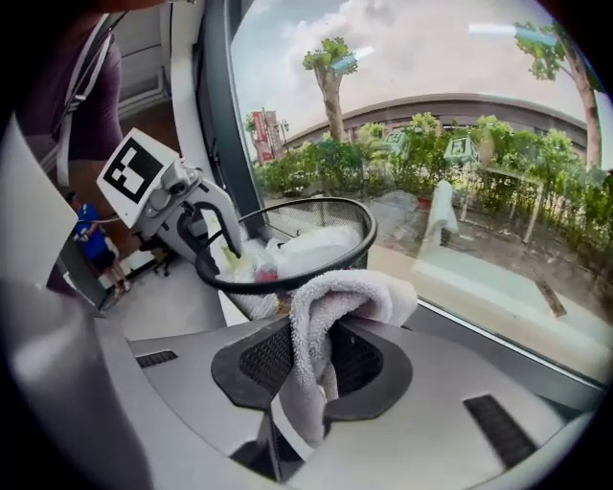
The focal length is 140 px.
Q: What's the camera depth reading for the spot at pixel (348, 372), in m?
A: Around 0.069 m.
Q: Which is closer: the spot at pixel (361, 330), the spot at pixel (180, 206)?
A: The spot at pixel (361, 330).
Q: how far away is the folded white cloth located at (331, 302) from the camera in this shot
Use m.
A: Around 0.085 m.
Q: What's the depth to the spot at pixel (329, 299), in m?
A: Around 0.086 m.
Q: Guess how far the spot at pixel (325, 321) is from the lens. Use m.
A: Around 0.082 m.
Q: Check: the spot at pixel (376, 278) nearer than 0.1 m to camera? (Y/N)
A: Y.
